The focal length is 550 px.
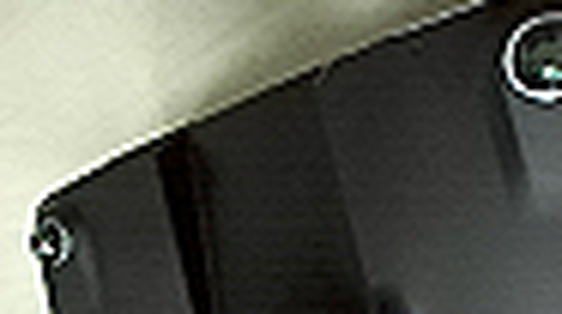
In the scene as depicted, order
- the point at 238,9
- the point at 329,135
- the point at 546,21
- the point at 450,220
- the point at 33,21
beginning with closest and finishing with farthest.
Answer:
the point at 546,21
the point at 450,220
the point at 329,135
the point at 238,9
the point at 33,21

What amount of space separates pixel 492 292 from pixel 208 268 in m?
0.287

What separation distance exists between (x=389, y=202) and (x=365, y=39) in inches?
13.99

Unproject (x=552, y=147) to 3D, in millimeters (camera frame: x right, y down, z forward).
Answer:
(180, -6, 347)

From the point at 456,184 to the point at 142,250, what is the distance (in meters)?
0.327

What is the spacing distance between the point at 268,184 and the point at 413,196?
0.542 ft

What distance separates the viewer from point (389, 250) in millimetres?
407

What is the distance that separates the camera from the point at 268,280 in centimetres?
51.5

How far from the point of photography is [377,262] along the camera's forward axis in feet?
1.351

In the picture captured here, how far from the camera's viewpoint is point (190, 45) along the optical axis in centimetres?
85.6

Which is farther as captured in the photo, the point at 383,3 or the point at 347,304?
the point at 383,3

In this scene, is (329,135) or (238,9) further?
(238,9)

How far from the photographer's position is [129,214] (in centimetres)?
56.8

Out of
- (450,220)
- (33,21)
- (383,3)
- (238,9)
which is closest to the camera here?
(450,220)

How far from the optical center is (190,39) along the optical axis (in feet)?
2.803

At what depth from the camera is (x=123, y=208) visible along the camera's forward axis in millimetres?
574

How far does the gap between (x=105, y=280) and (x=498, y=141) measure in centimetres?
42.6

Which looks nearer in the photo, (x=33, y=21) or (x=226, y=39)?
(x=226, y=39)

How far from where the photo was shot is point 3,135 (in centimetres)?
113.8

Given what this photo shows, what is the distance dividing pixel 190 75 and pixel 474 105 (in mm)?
566

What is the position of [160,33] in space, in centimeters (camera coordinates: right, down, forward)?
(-18.5, -19.1, 88.4)

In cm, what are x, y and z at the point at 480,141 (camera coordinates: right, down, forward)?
(13.9, -1.1, 37.3)

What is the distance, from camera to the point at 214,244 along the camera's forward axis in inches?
22.00
